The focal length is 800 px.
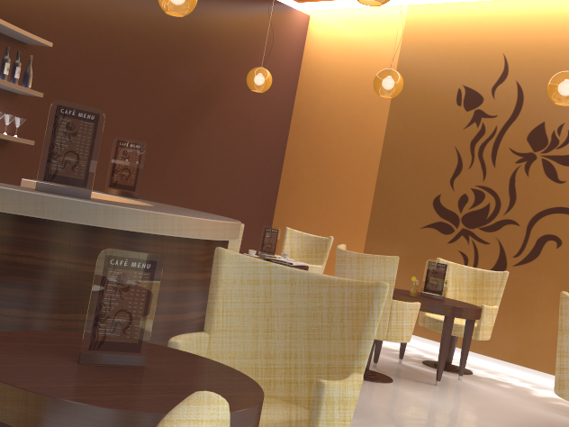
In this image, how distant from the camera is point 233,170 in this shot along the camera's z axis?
32.4 ft

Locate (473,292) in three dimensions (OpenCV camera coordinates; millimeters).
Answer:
(1869, 781, 8046)

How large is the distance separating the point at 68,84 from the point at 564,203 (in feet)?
16.4

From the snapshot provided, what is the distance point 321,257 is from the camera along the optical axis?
359 inches

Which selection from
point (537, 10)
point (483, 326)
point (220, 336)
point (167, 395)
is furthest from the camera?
point (537, 10)

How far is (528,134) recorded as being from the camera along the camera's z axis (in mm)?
8366

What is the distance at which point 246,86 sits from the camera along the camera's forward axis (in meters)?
9.83

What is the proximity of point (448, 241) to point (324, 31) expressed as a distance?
3.33m

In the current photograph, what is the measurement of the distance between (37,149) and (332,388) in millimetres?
5329

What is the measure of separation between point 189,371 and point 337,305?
904mm

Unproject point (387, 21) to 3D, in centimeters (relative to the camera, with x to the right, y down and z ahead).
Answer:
(125, -233, 970)

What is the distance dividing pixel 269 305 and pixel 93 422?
1455mm

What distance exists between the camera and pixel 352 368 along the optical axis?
2.96 meters

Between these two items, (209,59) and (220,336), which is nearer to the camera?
(220,336)

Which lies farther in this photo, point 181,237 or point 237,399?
point 181,237

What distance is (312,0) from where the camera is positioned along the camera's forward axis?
997 cm

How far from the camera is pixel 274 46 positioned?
10.1m

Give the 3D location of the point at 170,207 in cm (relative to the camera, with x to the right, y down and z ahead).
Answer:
(-70, -4, 491)

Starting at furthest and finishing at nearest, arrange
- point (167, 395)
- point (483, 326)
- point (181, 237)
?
point (483, 326), point (181, 237), point (167, 395)

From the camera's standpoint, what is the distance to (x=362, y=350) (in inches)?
116

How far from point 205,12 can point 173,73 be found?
87cm

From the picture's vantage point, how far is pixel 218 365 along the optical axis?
2591 mm
